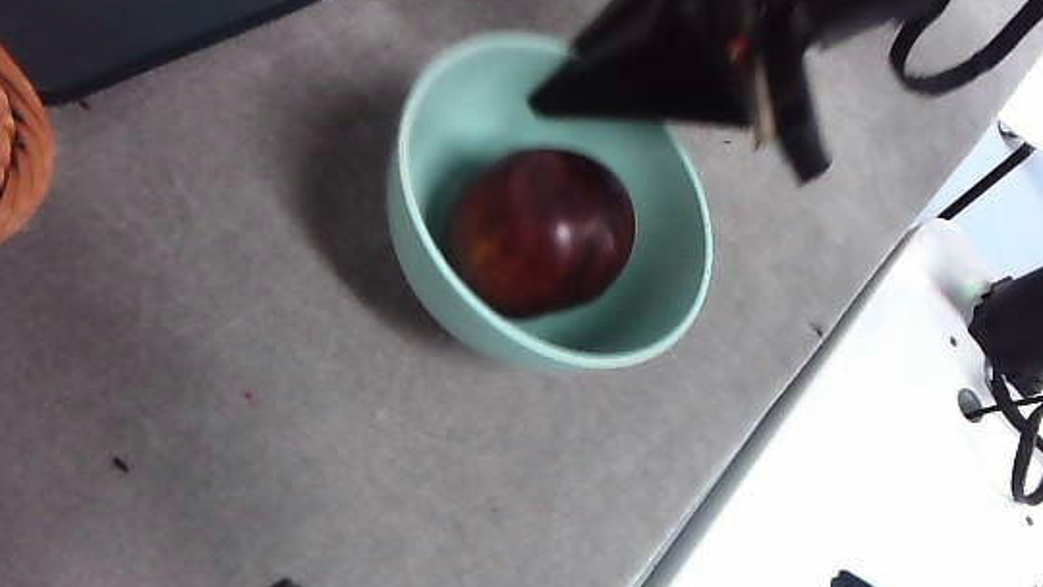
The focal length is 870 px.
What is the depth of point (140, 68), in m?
0.302
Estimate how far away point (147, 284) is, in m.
0.284
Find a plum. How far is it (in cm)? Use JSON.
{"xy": [543, 228], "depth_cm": 29.3}
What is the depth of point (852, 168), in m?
0.500
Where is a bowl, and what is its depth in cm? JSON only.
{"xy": [466, 118], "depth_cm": 32.2}
